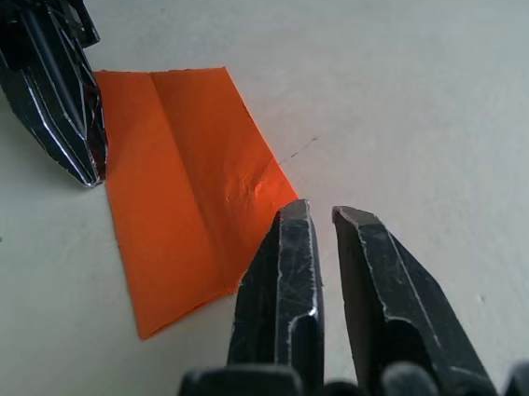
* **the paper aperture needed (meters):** 0.072
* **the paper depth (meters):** 0.146
